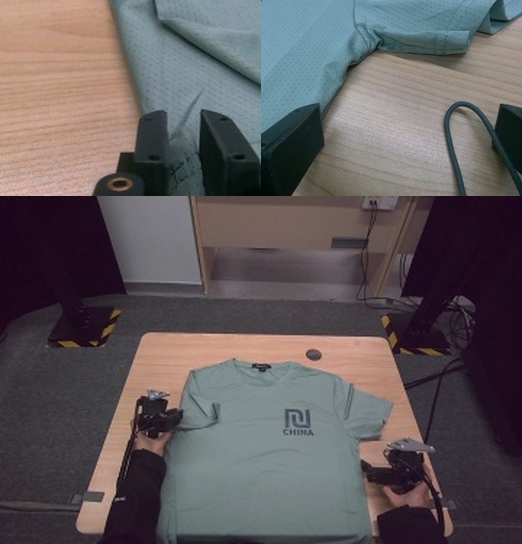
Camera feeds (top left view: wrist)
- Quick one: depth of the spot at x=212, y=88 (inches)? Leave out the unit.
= 5.2
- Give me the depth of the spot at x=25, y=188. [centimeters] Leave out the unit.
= 11.8
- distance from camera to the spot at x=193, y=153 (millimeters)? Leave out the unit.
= 104
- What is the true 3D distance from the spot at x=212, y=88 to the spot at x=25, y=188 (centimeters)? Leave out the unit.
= 8.7
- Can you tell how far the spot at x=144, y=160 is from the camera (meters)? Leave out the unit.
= 0.075
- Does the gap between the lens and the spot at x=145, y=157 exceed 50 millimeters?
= yes
